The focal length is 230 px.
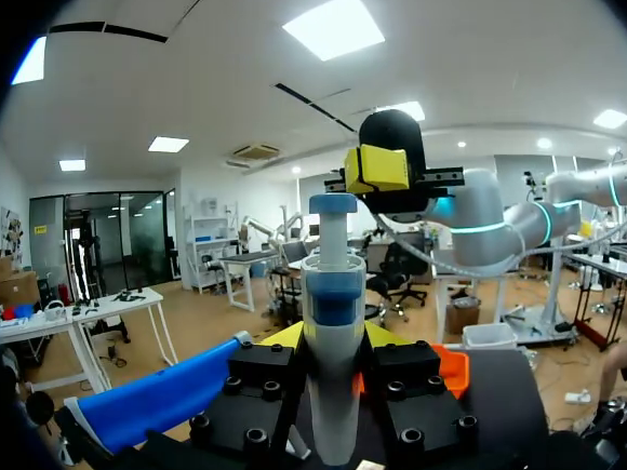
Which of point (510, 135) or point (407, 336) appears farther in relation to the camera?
point (510, 135)

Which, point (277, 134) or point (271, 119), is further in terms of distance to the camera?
point (277, 134)

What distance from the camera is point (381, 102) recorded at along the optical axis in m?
2.402

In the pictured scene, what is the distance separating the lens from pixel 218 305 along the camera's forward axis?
335.3cm

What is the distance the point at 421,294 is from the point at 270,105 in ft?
10.582

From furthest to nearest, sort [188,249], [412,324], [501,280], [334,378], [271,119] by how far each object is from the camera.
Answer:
[188,249]
[271,119]
[412,324]
[501,280]
[334,378]

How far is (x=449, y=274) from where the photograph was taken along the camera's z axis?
1467 mm

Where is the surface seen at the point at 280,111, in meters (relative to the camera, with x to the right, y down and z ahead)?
(-0.444, -1.565, 2.605)

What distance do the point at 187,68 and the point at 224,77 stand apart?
397 mm

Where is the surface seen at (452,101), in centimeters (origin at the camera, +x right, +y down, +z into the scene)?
(168.3, -169.3, 210.6)

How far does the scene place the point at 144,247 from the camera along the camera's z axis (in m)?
4.533

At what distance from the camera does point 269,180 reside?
6.014 metres

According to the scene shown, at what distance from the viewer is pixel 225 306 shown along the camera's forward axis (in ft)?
10.772

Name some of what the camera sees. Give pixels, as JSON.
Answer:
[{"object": "pipette", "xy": [333, 346]}]

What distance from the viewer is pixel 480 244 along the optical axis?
0.913 feet

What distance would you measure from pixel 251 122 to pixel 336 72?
1.472 m

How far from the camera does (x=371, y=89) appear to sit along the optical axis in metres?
2.112

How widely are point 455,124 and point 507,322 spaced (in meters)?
2.917
